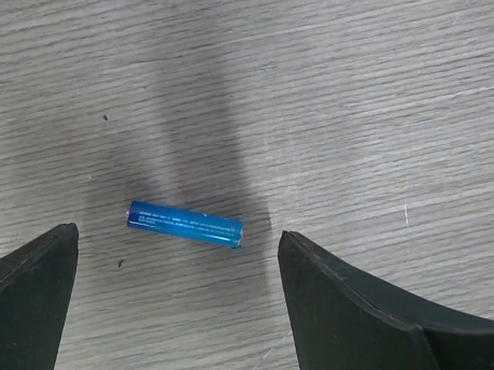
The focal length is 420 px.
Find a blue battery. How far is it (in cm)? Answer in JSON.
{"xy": [184, 224], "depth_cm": 15.2}
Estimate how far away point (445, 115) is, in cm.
15.8
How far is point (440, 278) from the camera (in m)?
0.17
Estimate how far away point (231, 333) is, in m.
0.17
